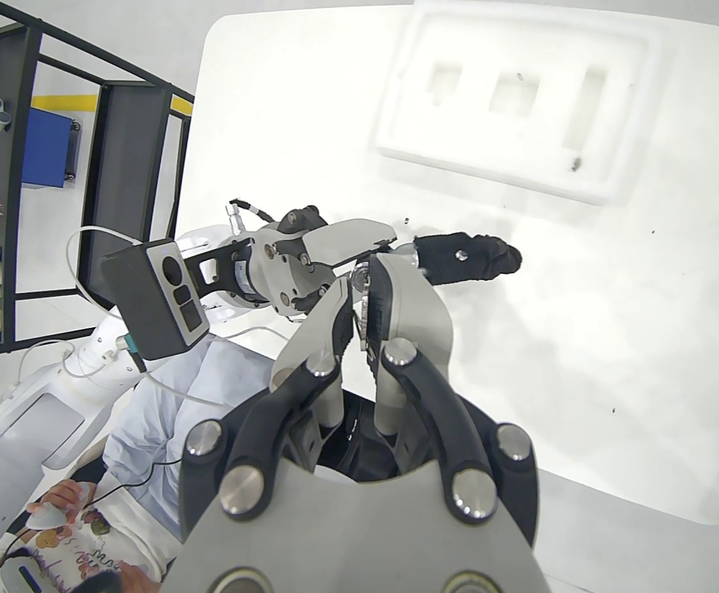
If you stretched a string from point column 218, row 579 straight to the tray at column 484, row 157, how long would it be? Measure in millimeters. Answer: 434
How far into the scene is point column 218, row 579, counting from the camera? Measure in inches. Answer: 2
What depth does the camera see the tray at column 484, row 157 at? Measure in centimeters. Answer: 38
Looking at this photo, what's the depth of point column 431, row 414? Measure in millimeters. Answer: 71
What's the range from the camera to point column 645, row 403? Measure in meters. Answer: 0.37
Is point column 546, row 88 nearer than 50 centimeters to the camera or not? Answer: yes
